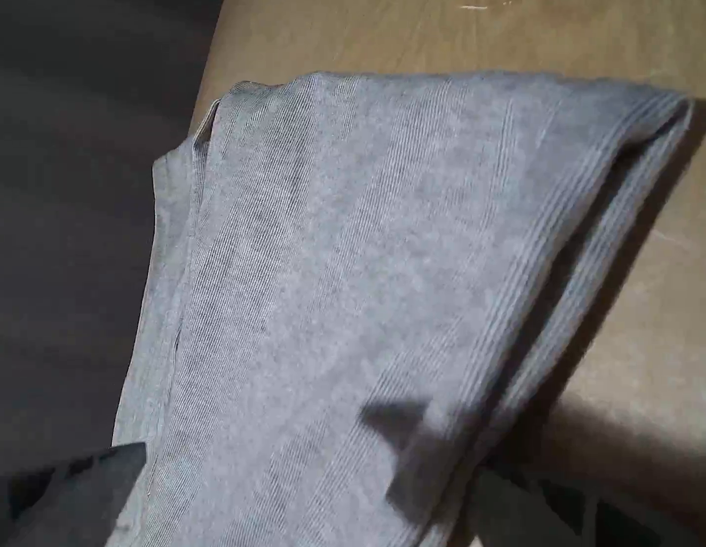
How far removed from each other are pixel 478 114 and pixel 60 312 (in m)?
1.061

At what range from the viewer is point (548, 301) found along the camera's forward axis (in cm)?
10.1

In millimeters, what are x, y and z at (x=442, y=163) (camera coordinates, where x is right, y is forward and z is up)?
(26, 143, 32)

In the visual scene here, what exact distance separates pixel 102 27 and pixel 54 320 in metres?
0.613

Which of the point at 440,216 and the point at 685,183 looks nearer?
the point at 685,183

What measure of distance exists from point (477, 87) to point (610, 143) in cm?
5.2

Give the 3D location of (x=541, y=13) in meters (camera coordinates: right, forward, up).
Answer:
(0.053, 0.134, 0.073)

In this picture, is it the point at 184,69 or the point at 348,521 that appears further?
the point at 184,69

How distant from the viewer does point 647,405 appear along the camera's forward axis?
0.090m

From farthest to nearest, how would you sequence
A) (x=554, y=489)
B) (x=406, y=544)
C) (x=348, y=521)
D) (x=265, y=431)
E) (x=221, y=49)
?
(x=221, y=49)
(x=265, y=431)
(x=348, y=521)
(x=406, y=544)
(x=554, y=489)

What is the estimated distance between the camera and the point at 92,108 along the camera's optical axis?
0.907 m

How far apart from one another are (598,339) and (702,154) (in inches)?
1.65

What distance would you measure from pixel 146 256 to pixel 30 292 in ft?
0.840

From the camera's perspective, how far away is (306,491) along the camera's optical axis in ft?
0.523

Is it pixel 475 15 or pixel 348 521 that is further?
pixel 475 15

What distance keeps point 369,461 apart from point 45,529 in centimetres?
9.1

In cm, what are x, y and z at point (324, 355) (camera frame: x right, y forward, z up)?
(-1.0, 18.0, -3.0)

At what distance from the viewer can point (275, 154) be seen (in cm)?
23.0

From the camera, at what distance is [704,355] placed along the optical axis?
0.083m

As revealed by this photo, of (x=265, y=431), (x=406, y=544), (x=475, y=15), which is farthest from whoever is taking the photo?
(x=265, y=431)

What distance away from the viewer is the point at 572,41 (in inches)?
4.86

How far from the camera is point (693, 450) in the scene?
0.080 metres

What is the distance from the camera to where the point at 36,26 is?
829 millimetres
